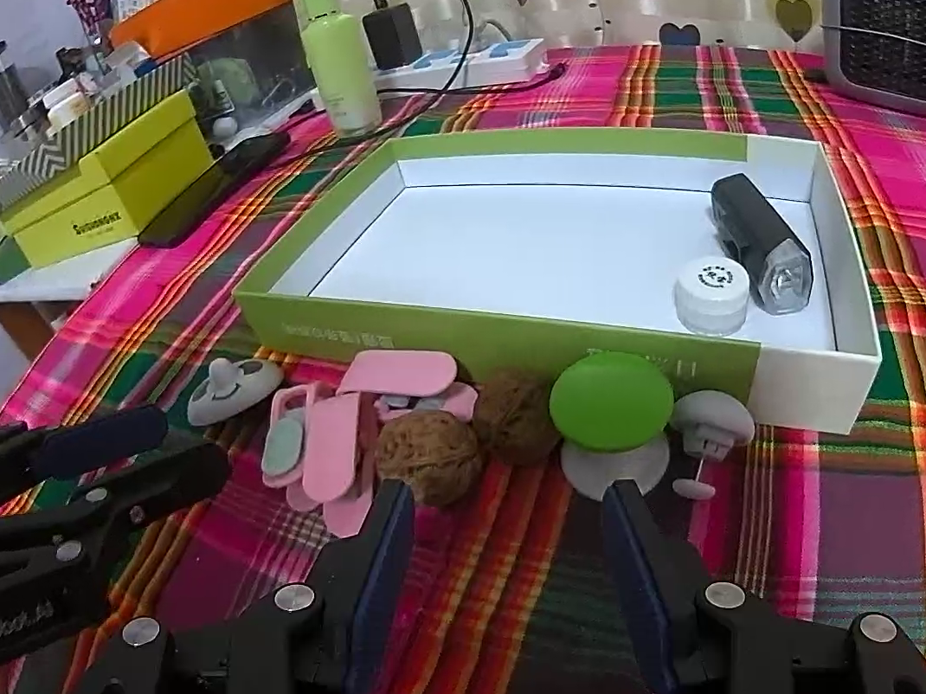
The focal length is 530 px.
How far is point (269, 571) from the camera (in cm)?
15.3
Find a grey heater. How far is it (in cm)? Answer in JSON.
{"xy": [889, 4], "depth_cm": 24.6}
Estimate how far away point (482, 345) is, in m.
0.169
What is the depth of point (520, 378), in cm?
16.1
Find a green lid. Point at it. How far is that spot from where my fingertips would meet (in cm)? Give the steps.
Where the fingertips would meet: at (507, 507), depth ≈ 12.9 cm
Green lid: at (610, 402), depth ≈ 13.8 cm
Ahead = object depth - fingertip depth = 13.8 - 12.9 = 0.9 cm
Right of the fingertips ≈ 2.7 cm
Down from the fingertips ≈ -2.5 cm
Distance = sqrt(ahead^2 + right^2 + down^2) = sqrt(0.9^2 + 2.7^2 + (-2.5)^2) = 3.8 cm
